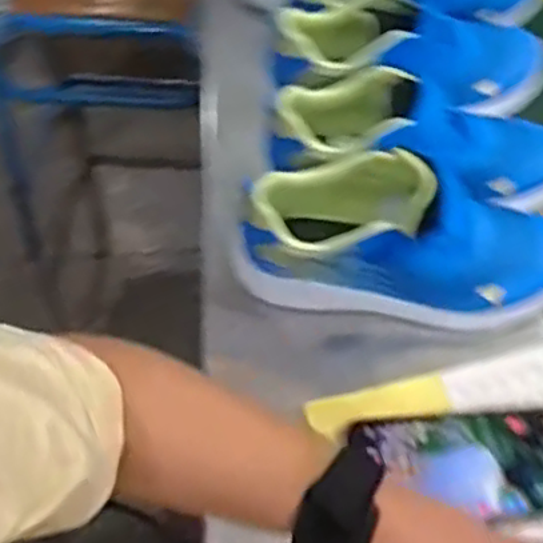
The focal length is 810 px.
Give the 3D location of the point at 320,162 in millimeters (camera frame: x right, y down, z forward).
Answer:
(38, -84, 614)

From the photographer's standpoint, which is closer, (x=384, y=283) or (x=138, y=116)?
(x=384, y=283)

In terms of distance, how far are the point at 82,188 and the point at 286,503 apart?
47.50 inches

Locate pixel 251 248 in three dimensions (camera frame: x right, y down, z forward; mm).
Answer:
(-14, -18, 608)

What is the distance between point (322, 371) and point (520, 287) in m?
0.17

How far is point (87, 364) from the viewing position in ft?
1.26

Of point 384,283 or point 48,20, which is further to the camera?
point 48,20

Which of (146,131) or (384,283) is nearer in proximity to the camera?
(384,283)

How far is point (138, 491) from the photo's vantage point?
402 mm

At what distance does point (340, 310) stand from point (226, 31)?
1.047 ft

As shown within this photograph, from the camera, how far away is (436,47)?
0.67 m

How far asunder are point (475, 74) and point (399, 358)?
26.1cm

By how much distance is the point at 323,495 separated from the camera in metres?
0.39

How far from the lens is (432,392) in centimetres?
58.2

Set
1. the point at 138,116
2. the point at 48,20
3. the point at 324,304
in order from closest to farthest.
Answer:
the point at 324,304, the point at 48,20, the point at 138,116

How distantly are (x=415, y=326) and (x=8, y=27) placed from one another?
0.80m

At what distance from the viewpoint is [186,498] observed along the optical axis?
403 millimetres

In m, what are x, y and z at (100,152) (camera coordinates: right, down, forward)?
(-0.315, -0.223, 1.526)

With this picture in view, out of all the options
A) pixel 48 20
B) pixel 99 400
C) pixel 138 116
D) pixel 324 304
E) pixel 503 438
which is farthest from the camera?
pixel 138 116

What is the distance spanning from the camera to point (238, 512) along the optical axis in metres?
0.40

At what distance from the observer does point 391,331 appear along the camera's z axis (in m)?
0.63

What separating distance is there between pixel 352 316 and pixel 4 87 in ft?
2.40

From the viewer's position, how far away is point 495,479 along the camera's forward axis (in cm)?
54.6
